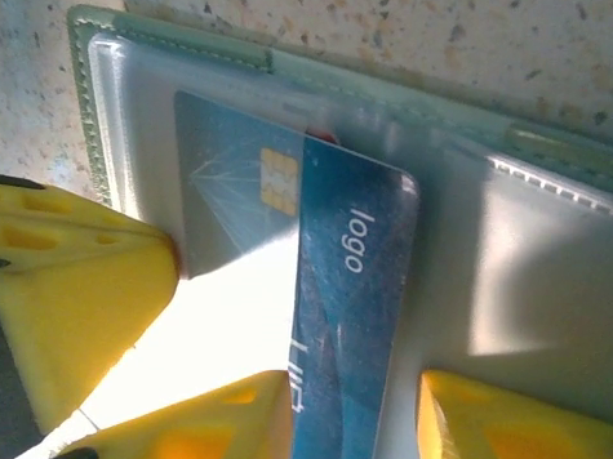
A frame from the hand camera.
| depth at the spot at pixel (182, 101) | 102 mm |
| the spot at pixel (38, 106) depth estimate | 161 mm |
| the spot at pixel (479, 418) z distance from camera | 70 mm |
| farther item, the spot at pixel (453, 61) vs the spot at pixel (195, 227) | the spot at pixel (195, 227) |
| the spot at pixel (195, 227) ↔ the spot at pixel (453, 61) distance | 69 mm |
| sensor-to-spot at pixel (293, 353) distance | 104 mm |
| the spot at pixel (252, 455) camera depth | 64 mm |
